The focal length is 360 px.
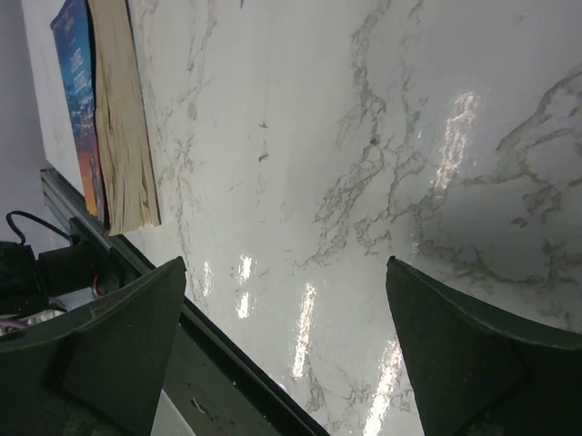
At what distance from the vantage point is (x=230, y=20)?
21.0 cm

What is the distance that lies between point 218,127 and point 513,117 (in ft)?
0.572

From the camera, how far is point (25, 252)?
43.4 centimetres

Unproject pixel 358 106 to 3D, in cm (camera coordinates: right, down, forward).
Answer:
(3.1, -5.1, 16.0)

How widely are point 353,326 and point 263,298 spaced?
74mm

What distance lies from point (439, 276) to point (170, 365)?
0.337 meters

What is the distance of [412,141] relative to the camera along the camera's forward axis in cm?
14.5

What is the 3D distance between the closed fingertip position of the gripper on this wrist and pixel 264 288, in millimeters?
95

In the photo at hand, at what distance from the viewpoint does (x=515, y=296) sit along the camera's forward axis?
129mm

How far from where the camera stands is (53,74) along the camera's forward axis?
1.634 ft

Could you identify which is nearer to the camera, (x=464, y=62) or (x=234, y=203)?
(x=464, y=62)

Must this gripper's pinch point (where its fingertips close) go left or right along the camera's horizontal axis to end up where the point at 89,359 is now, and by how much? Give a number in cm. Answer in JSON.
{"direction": "left", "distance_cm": 4.3}

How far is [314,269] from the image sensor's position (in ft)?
0.659

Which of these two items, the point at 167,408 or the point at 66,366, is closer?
the point at 66,366

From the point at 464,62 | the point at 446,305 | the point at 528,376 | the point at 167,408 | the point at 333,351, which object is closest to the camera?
the point at 528,376

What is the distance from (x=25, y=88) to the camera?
0.624 meters

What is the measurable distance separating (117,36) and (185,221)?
163mm

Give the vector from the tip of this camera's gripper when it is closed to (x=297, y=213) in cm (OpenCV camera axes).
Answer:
(0.7, -2.4, 5.3)

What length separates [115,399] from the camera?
3.54 inches

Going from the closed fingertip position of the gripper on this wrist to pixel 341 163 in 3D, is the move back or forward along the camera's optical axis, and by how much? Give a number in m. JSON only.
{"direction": "forward", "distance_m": 0.024}

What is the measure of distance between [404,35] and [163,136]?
22.0 cm

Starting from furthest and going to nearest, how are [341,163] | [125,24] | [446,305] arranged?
[125,24]
[341,163]
[446,305]

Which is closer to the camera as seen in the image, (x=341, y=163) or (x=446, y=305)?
(x=446, y=305)

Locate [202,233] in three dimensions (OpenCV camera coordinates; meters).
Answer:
(-0.070, 0.012, 0.284)

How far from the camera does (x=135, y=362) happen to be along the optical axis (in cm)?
10.2

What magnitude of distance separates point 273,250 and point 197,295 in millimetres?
122

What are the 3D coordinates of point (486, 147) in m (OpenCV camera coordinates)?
(0.070, -0.025, 0.126)
